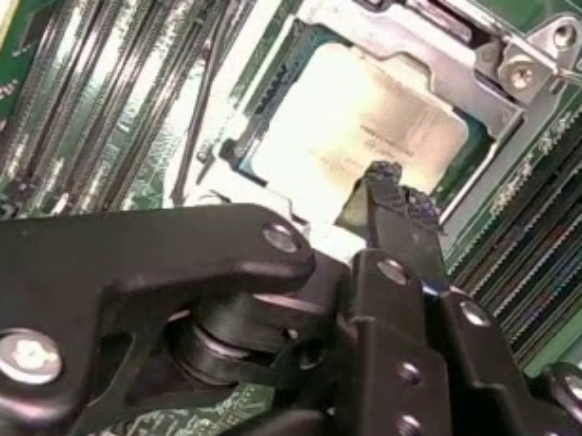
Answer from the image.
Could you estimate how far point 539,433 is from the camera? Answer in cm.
9.1 cm.

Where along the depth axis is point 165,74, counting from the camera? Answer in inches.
7.2 in.

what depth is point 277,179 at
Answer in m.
0.190 m.

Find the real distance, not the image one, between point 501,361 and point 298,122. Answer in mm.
89 mm.

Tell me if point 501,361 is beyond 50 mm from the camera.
Yes.

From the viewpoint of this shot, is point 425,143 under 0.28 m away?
Yes.

